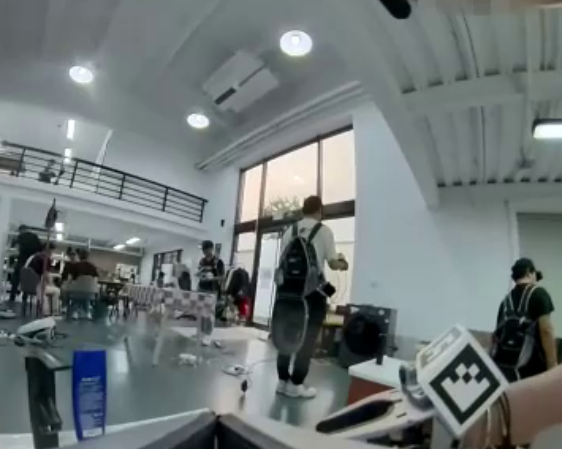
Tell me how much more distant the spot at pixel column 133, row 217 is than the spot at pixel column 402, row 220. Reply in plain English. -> In this image, the spot at pixel column 133, row 217 is behind the spot at pixel column 402, row 220 by roughly 5.1 ft.
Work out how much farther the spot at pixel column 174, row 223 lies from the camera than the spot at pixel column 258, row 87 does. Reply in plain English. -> In this image, the spot at pixel column 174, row 223 is behind the spot at pixel column 258, row 87 by roughly 3.6 ft.
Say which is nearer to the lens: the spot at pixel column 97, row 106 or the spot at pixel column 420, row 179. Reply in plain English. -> Between the spot at pixel column 420, row 179 and the spot at pixel column 97, row 106, the nearer to the camera turns out to be the spot at pixel column 420, row 179.
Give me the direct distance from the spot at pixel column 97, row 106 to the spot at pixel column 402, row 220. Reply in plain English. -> The real-world distance between the spot at pixel column 97, row 106 and the spot at pixel column 402, row 220 is approximately 21.9 ft.
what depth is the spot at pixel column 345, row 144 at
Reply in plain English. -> The distance between the camera and the spot at pixel column 345, row 144 comes out to 16.5 ft.
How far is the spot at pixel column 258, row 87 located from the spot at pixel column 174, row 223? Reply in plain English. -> The distance from the spot at pixel column 258, row 87 to the spot at pixel column 174, row 223 is 12.6 ft.
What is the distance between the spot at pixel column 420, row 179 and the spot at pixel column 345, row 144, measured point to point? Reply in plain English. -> The spot at pixel column 420, row 179 and the spot at pixel column 345, row 144 sit about 7.7 ft from each other.
